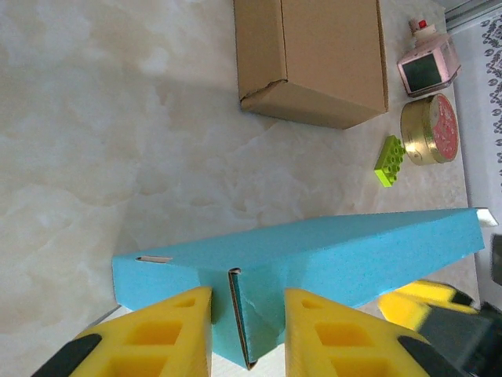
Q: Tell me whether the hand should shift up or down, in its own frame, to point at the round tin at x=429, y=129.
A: down
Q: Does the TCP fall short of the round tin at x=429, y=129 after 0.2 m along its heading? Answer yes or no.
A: Yes.
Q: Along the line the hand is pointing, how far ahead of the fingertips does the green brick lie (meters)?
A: 0.293
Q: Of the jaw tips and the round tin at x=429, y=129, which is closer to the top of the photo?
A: The round tin at x=429, y=129.
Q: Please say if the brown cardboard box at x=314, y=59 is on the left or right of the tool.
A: right
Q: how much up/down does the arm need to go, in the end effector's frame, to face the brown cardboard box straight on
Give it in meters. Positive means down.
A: -0.059
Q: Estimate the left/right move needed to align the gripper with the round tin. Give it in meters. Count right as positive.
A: 0.240
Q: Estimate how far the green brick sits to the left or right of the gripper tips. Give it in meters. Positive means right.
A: 0.177
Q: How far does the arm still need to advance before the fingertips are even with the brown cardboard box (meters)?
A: 0.191
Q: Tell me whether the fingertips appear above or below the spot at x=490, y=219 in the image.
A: Below.
